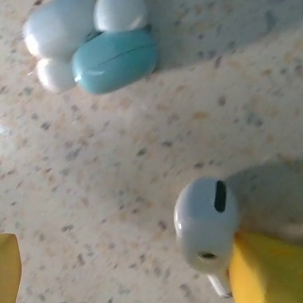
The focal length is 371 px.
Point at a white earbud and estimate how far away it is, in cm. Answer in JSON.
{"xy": [204, 229], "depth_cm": 8.5}
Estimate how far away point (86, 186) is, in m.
0.116
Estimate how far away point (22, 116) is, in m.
0.122
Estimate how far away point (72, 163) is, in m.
0.117
